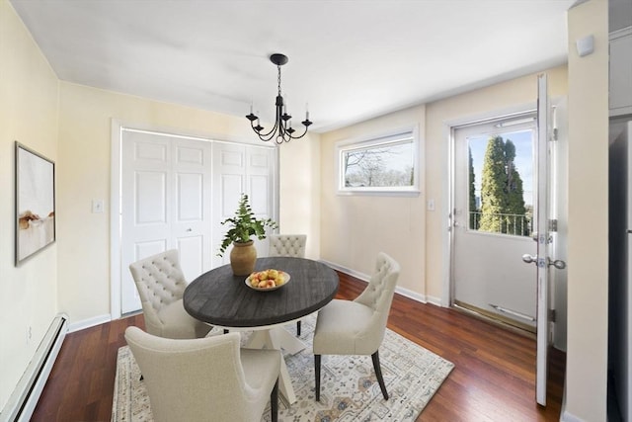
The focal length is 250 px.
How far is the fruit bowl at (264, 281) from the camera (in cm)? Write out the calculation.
Edges: (246, 285), (290, 275)
True span ≈ 29.7 cm
Span in the image = √((290 − 246)² + (285 − 275)²) = 45 px
Distance from the camera = focal length × true span / span in the image = 250 × 29.7 / 45 = 165.0 cm
